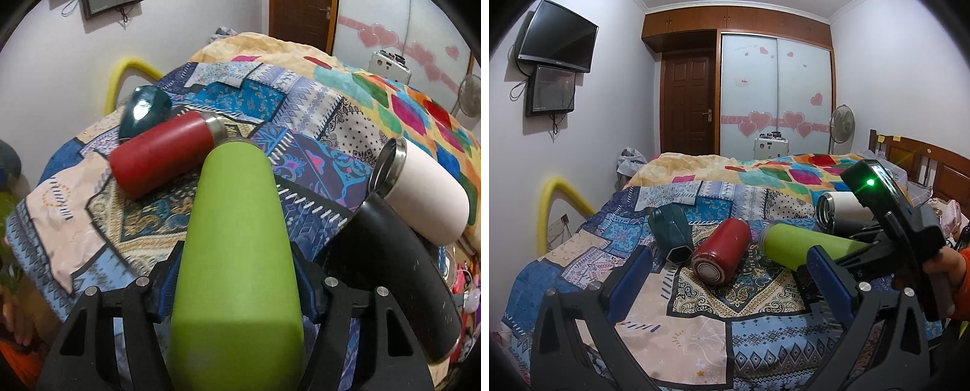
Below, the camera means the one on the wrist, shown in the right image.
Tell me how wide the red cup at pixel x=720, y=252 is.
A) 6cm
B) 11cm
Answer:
A
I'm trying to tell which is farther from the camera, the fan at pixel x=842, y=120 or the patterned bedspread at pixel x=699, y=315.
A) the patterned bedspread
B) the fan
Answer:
B
